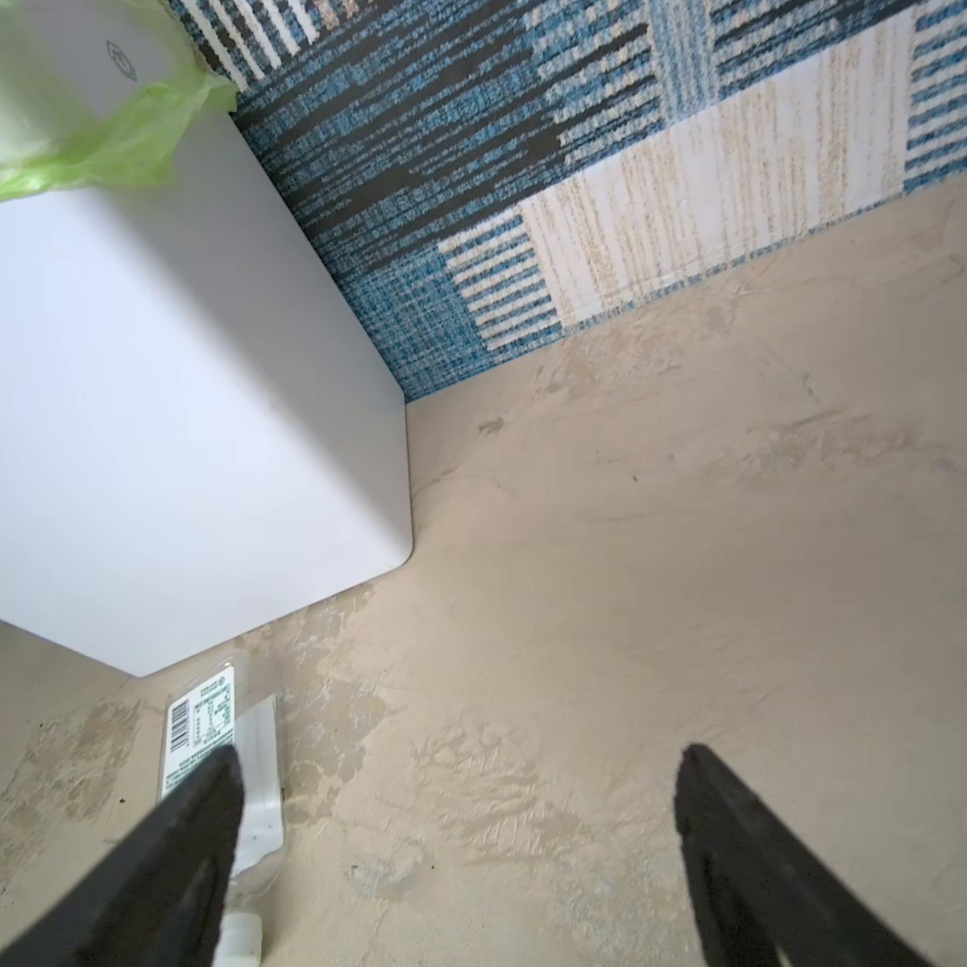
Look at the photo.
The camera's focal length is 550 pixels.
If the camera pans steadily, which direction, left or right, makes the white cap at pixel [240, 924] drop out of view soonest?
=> Right.
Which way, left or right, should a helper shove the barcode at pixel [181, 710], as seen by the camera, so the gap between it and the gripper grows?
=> Left.
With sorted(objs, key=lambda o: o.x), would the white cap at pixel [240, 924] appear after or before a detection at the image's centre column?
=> Before.
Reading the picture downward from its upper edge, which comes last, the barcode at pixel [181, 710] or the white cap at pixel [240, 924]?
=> The white cap.
